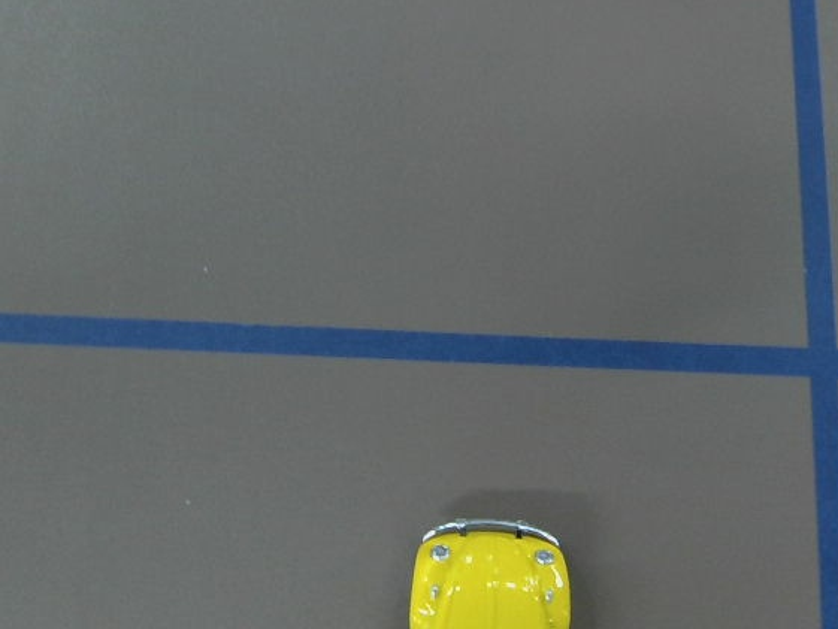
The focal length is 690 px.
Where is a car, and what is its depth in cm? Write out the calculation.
Location: (486, 572)
Edge pixels: (414, 574), (568, 574)
Span in pixels = 568 - 414 = 154 px
Physical span ≈ 4.7 cm
Depth = focal length * physical span / span in pixels = 690 * 4.7 / 154 = 21.1 cm
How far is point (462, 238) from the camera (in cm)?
25.2
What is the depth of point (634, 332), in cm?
24.9
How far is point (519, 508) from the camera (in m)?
0.237
